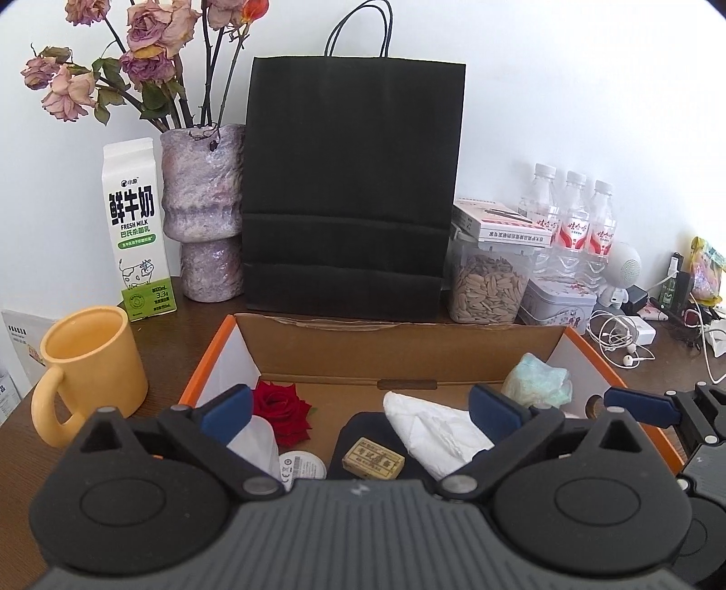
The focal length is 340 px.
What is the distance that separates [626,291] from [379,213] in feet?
1.699

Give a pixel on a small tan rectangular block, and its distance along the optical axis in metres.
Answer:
[373,464], 0.182 metres

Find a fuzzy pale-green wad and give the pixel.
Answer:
(537, 379)

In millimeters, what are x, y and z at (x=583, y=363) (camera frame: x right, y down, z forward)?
(209, 56, 266)

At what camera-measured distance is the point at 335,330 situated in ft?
0.946

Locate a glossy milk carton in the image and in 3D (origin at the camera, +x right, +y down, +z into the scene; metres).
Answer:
(134, 227), at (-0.277, -0.093, 0.339)

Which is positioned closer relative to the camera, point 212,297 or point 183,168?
point 183,168

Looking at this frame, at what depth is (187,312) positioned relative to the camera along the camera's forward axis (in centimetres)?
41.8

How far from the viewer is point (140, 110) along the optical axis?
0.306 m

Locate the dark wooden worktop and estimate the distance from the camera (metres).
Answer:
(190,326), 0.389 metres

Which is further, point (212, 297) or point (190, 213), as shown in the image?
point (212, 297)

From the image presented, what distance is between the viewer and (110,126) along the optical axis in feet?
1.370

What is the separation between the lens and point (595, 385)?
24.4 centimetres

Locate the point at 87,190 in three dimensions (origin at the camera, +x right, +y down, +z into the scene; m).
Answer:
(-0.528, -0.218, 0.468)

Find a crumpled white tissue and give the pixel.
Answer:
(435, 431)

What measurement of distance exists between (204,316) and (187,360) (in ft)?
0.325

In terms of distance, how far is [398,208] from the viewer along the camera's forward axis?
0.381 metres

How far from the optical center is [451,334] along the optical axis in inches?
11.64

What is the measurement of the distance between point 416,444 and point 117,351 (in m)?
0.241

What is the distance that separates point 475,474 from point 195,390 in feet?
0.609

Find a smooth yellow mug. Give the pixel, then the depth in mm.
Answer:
[90,363], 200 mm

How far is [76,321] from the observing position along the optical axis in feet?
0.797
